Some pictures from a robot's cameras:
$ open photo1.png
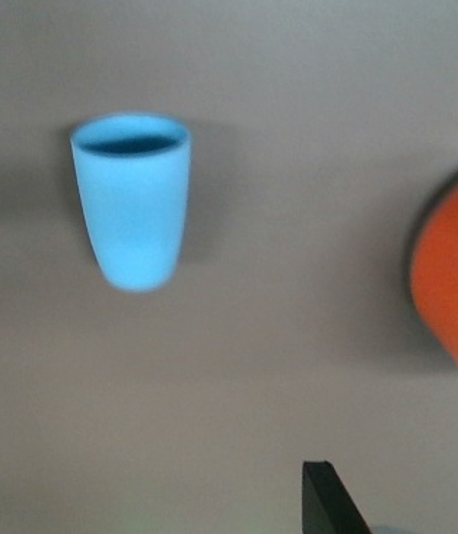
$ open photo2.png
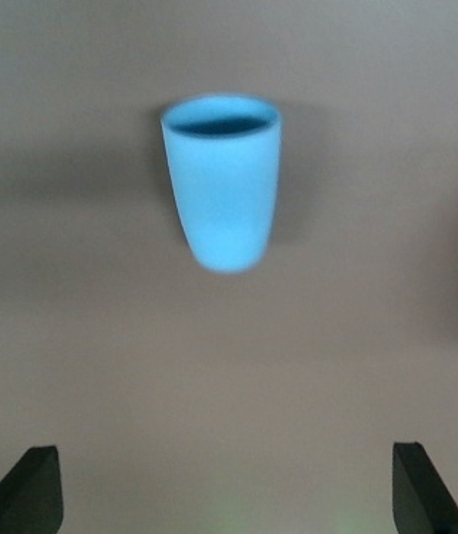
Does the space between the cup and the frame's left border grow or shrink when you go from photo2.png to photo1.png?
shrink

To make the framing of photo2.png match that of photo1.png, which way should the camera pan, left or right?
right

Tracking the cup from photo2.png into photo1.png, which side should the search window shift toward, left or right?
left

